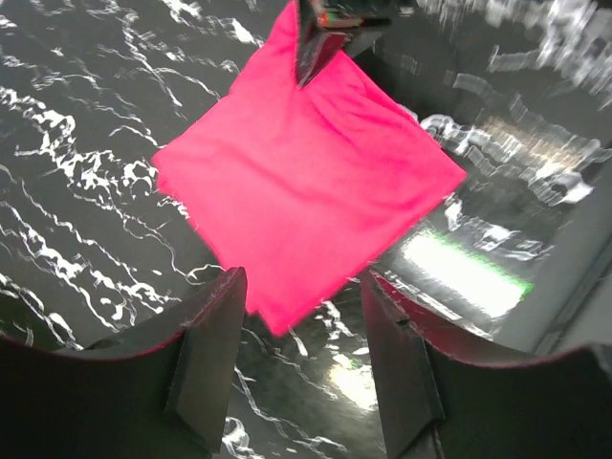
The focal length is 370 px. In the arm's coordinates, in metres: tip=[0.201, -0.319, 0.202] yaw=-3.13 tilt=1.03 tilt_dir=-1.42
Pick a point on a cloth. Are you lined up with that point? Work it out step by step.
Cloth: pixel (298, 182)
Where the gripper would land if lowered vertically: (354, 286)
Error right in the image ~ -0.044 m
Error up in the image ~ 0.090 m
Image right, in the arm's axes = (cos(yaw), sin(yaw)) = (cos(-3.13), sin(-3.13)) = (-1.000, -0.012)
Image up, in the arm's axes = (-sin(yaw), cos(yaw)) = (0.012, -1.000)
Move = error right * image right + error up * image up = -0.044 * (-1.000, -0.012) + 0.090 * (0.012, -1.000) = (0.045, -0.089) m
New position = tip + move = (0.201, -0.319) + (0.045, -0.089) = (0.246, -0.408) m
Length of the move = sqrt(0.045**2 + (-0.089)**2) = 0.100 m
Lined up (within 0.02 m)? 0.100 >= 0.02, so no
